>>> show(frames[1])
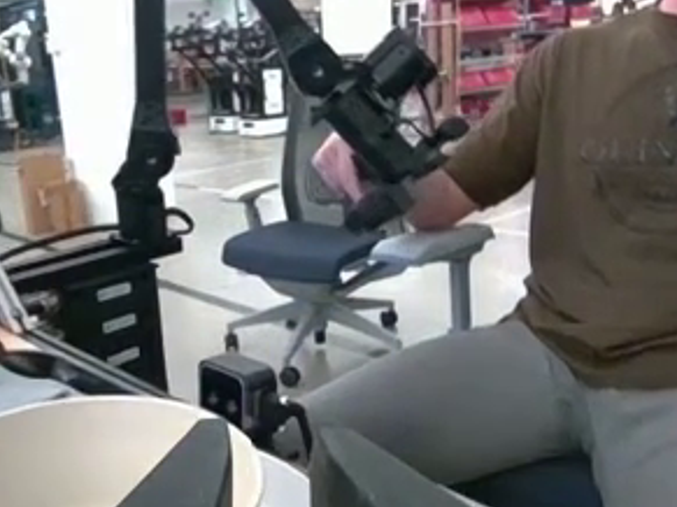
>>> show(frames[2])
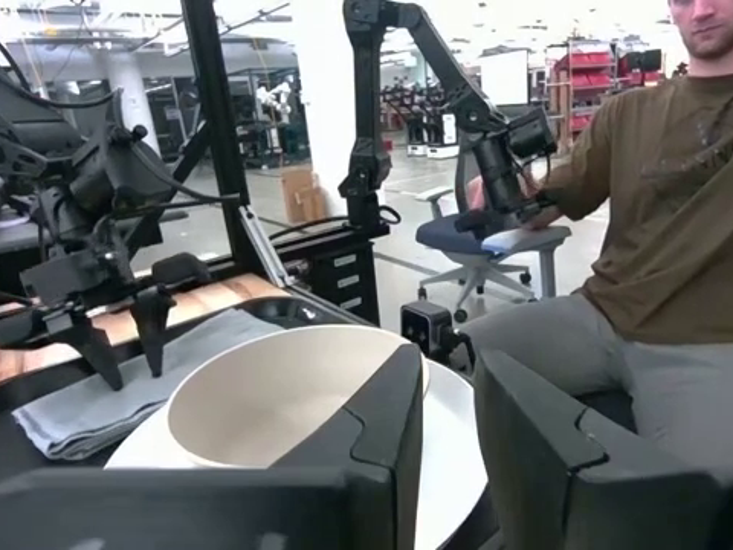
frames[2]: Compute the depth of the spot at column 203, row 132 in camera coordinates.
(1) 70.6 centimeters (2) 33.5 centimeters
1
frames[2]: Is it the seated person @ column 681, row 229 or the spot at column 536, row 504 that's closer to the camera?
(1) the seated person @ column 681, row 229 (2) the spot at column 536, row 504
2
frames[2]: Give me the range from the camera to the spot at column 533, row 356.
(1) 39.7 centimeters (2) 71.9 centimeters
2
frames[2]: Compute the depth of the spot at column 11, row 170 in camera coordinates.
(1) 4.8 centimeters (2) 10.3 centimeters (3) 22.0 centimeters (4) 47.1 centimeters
4
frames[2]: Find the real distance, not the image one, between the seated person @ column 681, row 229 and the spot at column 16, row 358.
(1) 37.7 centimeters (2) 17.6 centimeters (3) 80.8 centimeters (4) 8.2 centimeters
3
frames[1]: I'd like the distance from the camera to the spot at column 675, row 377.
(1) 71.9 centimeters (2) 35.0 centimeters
1
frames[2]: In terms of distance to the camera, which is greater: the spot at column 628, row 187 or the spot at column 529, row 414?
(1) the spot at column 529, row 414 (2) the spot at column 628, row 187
2
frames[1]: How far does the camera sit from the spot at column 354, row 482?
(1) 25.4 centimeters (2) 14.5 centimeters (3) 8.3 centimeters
3
